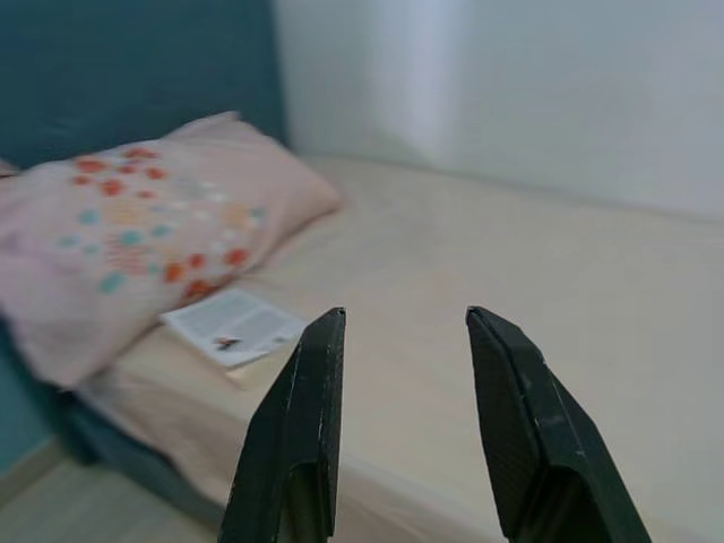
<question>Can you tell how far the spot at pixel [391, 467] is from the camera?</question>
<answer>Approx. 50.9 centimetres</answer>
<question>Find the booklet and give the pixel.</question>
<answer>[234, 328]</answer>
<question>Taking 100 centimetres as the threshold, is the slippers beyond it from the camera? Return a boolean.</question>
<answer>Not found</answer>
